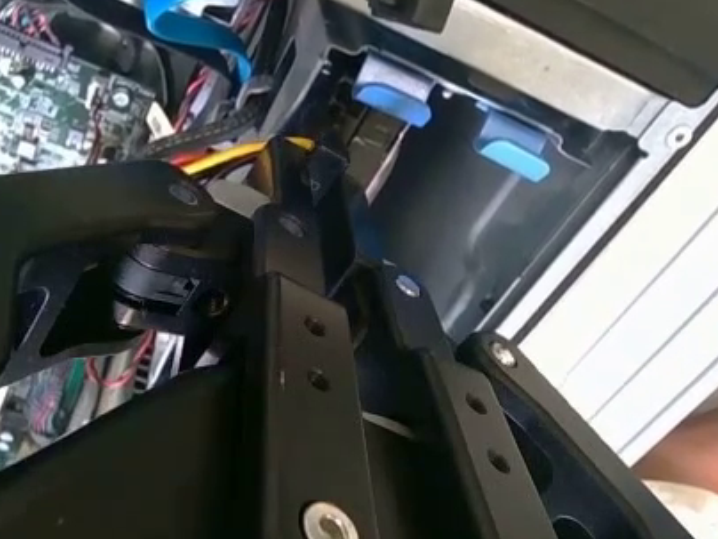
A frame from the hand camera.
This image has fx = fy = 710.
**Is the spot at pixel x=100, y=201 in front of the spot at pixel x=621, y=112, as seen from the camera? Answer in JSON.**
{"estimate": true}

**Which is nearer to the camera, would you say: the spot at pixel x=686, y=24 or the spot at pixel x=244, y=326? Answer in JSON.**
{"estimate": "spot at pixel x=244, y=326"}

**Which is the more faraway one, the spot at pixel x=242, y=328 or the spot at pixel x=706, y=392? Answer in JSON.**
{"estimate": "spot at pixel x=706, y=392"}

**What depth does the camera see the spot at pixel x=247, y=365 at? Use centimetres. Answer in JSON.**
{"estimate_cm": 8.8}

